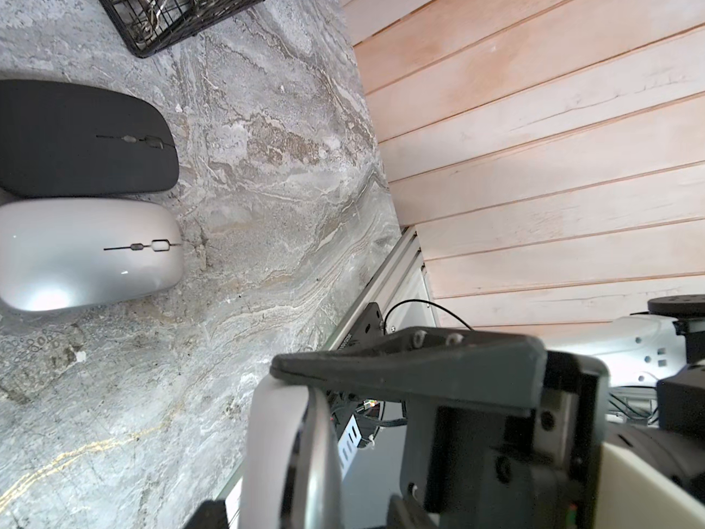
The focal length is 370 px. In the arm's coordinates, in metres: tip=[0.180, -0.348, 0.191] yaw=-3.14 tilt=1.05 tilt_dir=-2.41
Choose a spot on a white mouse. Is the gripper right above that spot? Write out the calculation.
White mouse: pixel (68, 252)
Going straight down, the gripper lands at: (52, 430)
Gap right in the image ≈ -0.008 m (measured parallel to the ground, though from here the point appears right of the landing spot)
Gap up in the image ≈ 0.089 m
Image right, in the arm's axes = (cos(yaw), sin(yaw)) = (cos(-3.14), sin(-3.14)) = (-1.000, -0.002)
Image up, in the arm's axes = (-sin(yaw), cos(yaw)) = (0.002, -1.000)
Move = gap right × image right + gap up × image up = -0.008 × (-1.000, -0.002) + 0.089 × (0.002, -1.000) = (0.008, -0.089) m
Goal = tip + move = (0.180, -0.348) + (0.008, -0.089) = (0.188, -0.437) m
Distance to move = √(0.008² + (-0.089)²) = 0.089 m
Lined up (within 0.02 m)? 0.089 ≥ 0.02, so no
